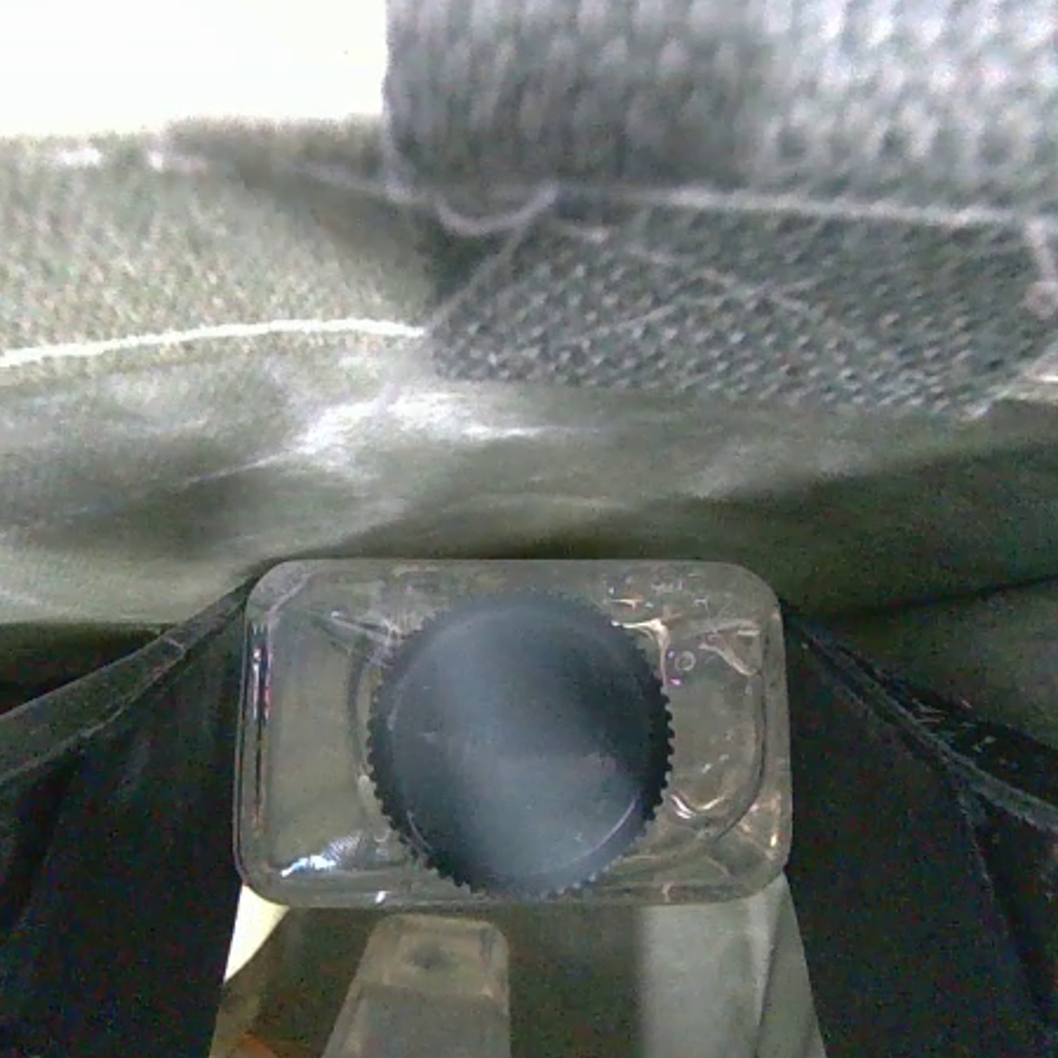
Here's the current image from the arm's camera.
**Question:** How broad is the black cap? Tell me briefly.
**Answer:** The black cap is approximately 33 mm in width.

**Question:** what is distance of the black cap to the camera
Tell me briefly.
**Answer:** The black cap is at a depth of 102 mm.

